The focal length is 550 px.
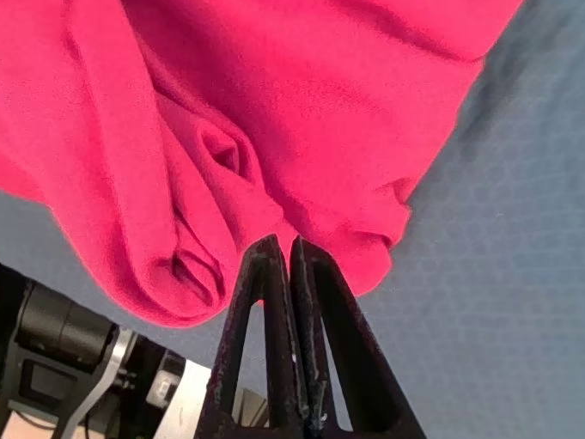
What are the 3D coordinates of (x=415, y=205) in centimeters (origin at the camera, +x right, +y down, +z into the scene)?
(4.8, -0.5, 22.8)

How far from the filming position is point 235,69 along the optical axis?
0.18 metres

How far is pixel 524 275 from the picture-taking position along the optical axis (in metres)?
0.24

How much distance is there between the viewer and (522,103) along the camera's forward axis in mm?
211

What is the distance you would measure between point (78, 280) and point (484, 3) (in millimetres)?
214

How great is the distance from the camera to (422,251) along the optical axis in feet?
0.78

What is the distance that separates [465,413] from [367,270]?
0.402 feet

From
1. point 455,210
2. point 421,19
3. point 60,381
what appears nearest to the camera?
point 421,19

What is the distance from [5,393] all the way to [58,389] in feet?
0.23

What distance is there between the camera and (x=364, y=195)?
7.54 inches

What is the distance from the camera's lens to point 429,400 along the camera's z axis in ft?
0.92

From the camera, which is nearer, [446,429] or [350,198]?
[350,198]

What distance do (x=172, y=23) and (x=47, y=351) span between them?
664mm

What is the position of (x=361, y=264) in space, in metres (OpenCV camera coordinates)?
(0.024, 0.016, 0.204)

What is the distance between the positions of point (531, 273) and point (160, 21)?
17.7cm

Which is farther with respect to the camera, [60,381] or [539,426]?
[60,381]

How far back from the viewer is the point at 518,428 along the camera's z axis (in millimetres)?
282

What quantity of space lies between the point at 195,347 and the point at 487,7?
0.626 feet

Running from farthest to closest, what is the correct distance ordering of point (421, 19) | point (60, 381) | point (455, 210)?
point (60, 381) > point (455, 210) > point (421, 19)

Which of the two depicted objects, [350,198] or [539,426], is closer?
[350,198]

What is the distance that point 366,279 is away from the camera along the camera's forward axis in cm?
21.3

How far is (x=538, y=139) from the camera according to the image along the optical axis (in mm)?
216

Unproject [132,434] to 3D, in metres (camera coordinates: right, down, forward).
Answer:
(-0.240, 0.322, 0.792)
